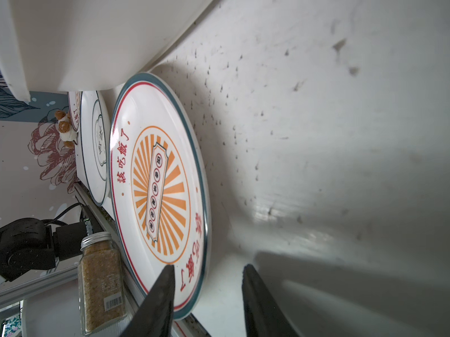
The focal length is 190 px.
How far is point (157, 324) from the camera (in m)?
0.064
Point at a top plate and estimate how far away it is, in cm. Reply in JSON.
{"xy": [155, 167], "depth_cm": 16.2}
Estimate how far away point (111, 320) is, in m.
0.243
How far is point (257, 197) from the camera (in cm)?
9.1
